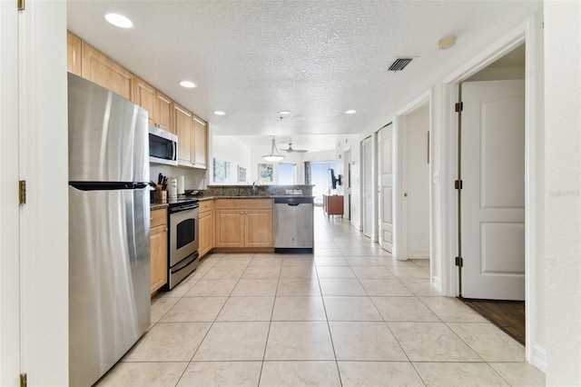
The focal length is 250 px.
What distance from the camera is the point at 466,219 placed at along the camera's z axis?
2.39 meters

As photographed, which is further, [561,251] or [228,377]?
[228,377]

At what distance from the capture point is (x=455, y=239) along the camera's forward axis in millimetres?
2443

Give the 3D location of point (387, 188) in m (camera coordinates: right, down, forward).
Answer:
(1.57, -0.08, 4.03)

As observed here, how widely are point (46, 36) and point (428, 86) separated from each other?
3101 millimetres

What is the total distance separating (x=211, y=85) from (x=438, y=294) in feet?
10.9

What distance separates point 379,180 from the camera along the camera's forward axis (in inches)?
173

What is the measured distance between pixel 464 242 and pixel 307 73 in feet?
7.47

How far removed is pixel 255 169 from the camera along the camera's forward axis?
37.0ft

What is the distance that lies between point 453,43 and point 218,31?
185 centimetres

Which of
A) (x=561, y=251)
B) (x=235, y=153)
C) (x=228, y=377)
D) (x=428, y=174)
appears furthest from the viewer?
(x=235, y=153)

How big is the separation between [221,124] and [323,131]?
2.06 m

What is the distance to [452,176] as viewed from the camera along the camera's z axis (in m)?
2.42

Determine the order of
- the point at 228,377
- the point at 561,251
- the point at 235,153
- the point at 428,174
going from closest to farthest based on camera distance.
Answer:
the point at 561,251, the point at 228,377, the point at 428,174, the point at 235,153

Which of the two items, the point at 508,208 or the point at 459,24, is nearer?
the point at 459,24

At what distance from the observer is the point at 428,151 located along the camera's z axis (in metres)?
3.62

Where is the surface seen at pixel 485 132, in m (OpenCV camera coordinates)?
(1.82, -0.57, 2.33)

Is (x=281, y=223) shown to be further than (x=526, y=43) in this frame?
Yes

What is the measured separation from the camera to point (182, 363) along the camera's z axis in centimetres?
157

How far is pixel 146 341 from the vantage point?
1804mm

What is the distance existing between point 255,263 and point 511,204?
300 cm

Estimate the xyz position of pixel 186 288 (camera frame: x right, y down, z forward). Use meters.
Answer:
(-1.14, 1.04, 2.74)

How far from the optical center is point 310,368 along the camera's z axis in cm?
151
